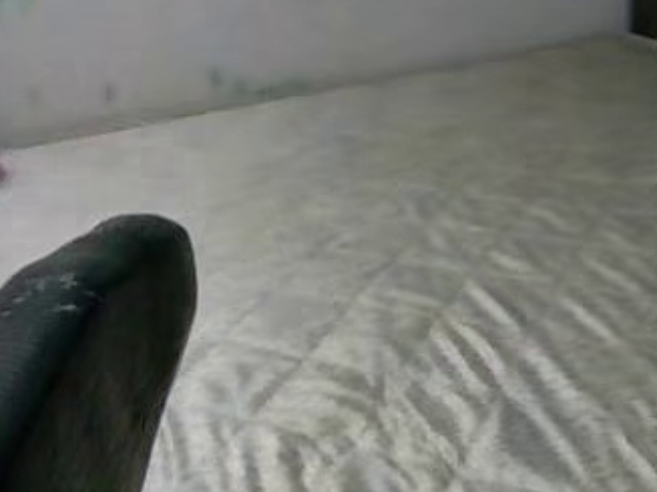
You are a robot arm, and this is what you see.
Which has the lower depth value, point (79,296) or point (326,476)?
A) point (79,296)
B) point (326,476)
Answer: A)
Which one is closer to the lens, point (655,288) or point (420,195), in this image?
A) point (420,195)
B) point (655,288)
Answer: B)
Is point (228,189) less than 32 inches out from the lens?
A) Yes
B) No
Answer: B)
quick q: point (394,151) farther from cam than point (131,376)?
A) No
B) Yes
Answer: B)
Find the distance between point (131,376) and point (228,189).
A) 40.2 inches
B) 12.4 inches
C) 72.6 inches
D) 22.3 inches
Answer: A)
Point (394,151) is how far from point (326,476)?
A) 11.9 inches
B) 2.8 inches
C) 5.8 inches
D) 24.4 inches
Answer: D)
